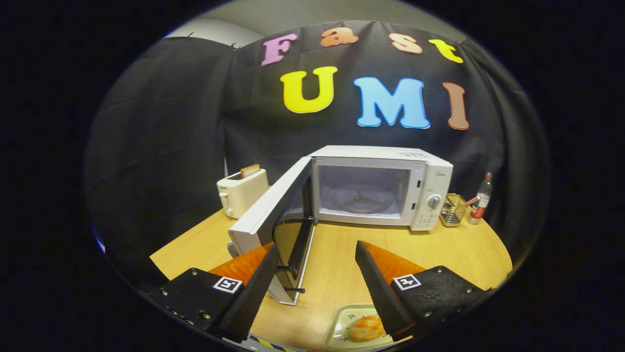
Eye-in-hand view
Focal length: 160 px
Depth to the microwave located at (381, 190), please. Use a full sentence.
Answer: The depth at the microwave located at (381, 190) is 0.575 m.
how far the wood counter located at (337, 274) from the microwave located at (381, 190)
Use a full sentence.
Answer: Measured point to point, the wood counter located at (337, 274) and the microwave located at (381, 190) are 0.395 m apart.
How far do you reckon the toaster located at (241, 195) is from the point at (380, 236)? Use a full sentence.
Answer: The distance of the toaster located at (241, 195) from the point at (380, 236) is about 0.469 m.
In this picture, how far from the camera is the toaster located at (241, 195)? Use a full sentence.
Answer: From the viewpoint of this photo, the toaster located at (241, 195) is 0.512 m away.
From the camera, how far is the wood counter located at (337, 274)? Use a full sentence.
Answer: In camera coordinates, the wood counter located at (337, 274) has a depth of 0.291 m.
